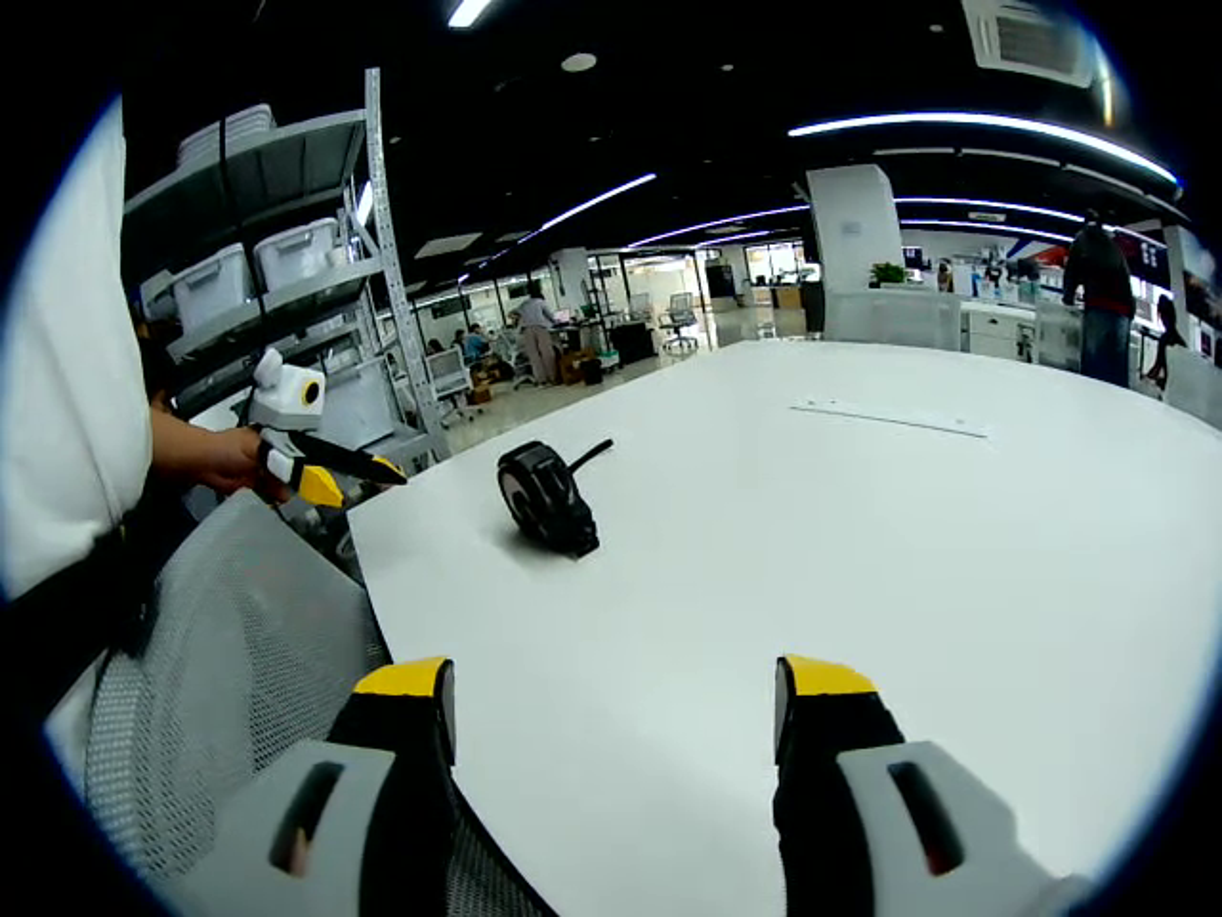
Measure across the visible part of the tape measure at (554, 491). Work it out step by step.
Actual size ≈ 8.5 cm
Edges: (554, 451), (554, 551)
Size in pixels = 551 − 451 = 100 px
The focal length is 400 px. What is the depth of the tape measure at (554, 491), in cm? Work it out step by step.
Distance from the camera = focal length × actual size ÷ size in pixels = 400 × 8.5 ÷ 100 = 34.0 cm
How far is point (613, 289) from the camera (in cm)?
514.2
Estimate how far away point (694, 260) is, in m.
4.95
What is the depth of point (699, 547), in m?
0.31
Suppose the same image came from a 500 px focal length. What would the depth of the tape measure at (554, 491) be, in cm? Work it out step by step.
Distance from the camera = focal length × actual size ÷ size in pixels = 500 × 8.5 ÷ 100 = 42.5 cm
